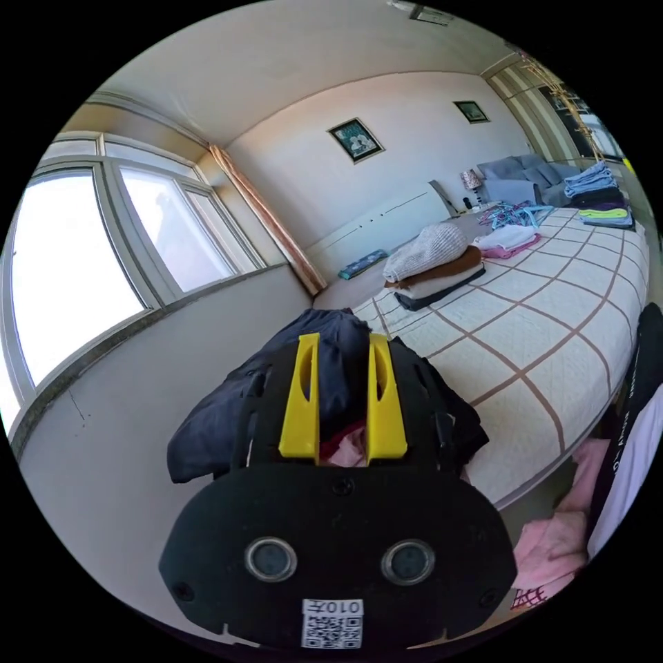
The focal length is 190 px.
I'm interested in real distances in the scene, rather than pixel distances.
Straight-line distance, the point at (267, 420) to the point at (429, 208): 304.3 centimetres.
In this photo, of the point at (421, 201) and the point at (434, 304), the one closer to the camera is the point at (434, 304).
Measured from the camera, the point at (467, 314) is 57.0 centimetres away.
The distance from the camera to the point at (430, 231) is 72.7 centimetres.
